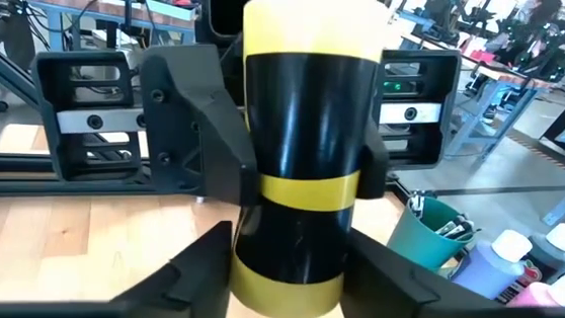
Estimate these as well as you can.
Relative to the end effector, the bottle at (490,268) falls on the right.
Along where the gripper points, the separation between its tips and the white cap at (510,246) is 20cm.
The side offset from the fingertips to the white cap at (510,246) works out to 26cm to the right.
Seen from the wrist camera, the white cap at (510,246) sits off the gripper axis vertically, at 13cm down.
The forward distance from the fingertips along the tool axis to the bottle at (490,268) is 20cm.
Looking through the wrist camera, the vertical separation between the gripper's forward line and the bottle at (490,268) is 15cm down.
